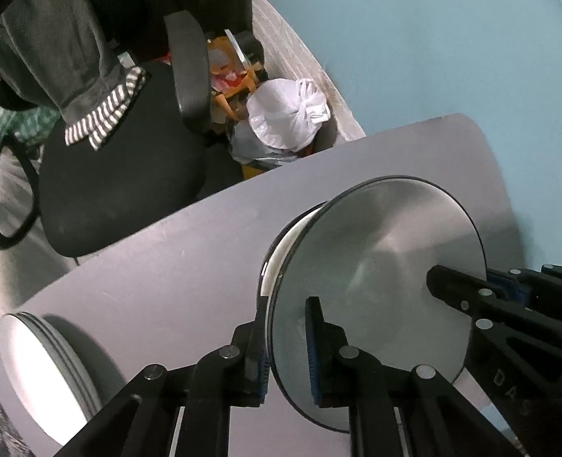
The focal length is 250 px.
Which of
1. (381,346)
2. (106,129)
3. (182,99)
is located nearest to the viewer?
(381,346)

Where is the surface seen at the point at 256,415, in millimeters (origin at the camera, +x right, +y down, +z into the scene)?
(-24, 172, 185)

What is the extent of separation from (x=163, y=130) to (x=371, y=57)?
408 millimetres

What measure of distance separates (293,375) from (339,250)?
7.2 cm

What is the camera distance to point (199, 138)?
17.26 inches

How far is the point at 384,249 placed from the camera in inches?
5.53

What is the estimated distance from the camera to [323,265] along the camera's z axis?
0.454 feet

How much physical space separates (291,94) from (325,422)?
60.6cm

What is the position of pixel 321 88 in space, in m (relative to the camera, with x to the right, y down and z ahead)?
(0.101, -0.361, 0.568)

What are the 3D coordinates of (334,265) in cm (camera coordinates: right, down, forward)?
(3.0, 2.1, 14.0)

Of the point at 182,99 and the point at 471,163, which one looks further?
the point at 182,99

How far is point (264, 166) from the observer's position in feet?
2.203

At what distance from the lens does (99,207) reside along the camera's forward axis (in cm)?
41.7

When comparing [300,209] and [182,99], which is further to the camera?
[182,99]

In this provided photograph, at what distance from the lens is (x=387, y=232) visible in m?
0.137

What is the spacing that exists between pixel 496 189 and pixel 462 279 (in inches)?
8.34

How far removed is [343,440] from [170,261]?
0.809ft

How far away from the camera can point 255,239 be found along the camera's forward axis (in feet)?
0.654

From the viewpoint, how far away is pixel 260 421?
18.5 cm

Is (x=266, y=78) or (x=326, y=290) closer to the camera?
(x=326, y=290)

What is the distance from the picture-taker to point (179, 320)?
191mm

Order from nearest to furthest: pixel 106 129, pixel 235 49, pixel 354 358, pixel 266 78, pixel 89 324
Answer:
pixel 354 358, pixel 89 324, pixel 106 129, pixel 235 49, pixel 266 78

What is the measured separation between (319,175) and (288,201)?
0.112 feet
